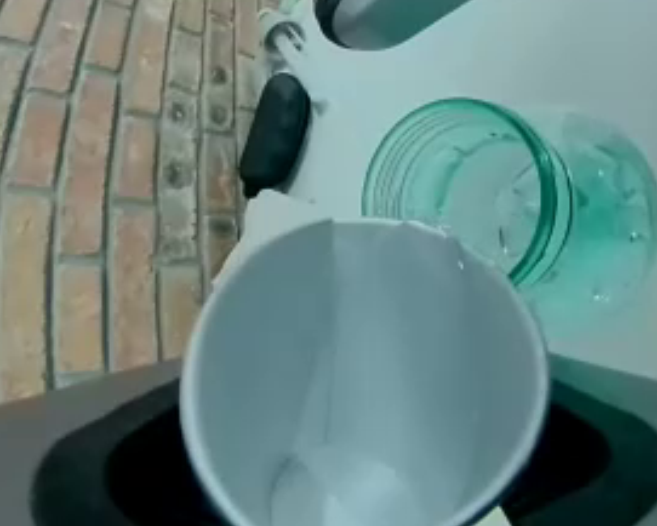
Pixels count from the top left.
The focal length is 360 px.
So how far is pixel (66, 151) from pixel (144, 66)? [inches] 6.8 in
So how far is pixel (270, 59) from pixel (86, 248)? [inches] 14.8 in
So how far is pixel (556, 124) from pixel (328, 49)? [inches] 13.5 in
please estimate depth for pixel (86, 248)
[inches] 14.6 in
Which one is closer to the lens, pixel (115, 32) or pixel (270, 59), in this image? pixel (115, 32)
